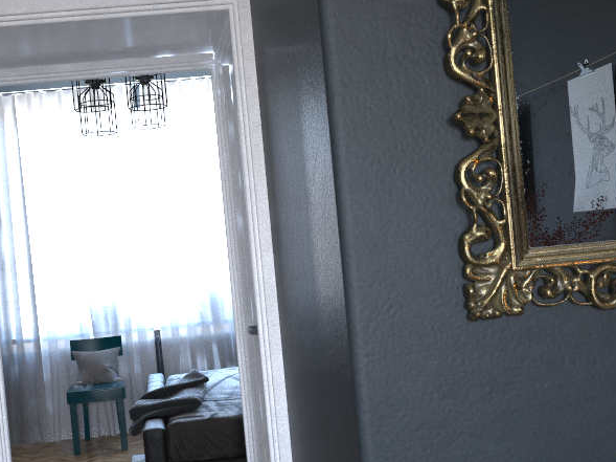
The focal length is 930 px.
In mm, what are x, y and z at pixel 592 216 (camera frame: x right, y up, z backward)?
(544, 27, -1845)

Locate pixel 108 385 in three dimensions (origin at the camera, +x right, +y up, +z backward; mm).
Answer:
(-1491, -1150, -6806)

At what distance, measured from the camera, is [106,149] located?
7285 mm

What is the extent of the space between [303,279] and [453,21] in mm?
760

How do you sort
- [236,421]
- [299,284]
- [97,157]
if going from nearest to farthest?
[299,284] → [236,421] → [97,157]

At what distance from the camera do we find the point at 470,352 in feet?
5.98

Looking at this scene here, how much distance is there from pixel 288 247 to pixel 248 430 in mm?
1517

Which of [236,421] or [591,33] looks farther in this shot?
[236,421]

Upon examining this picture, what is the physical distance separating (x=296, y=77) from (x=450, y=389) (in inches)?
31.1

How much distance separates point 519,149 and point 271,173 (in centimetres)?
105

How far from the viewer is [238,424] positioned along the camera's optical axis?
4.72 m

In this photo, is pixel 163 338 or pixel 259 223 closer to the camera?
pixel 259 223

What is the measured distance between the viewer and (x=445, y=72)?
1.83m

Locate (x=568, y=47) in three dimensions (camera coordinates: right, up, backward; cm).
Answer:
(50, 35, -184)

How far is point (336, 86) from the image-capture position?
1791 mm

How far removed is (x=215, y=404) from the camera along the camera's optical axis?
194 inches

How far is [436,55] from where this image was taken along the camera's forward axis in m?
1.82

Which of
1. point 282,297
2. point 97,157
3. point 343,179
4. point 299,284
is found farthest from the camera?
point 97,157

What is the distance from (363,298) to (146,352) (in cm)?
573

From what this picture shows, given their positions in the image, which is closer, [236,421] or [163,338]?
[236,421]

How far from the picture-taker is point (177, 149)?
7.39 metres

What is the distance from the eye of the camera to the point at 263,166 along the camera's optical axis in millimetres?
2875

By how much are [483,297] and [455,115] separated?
0.35m
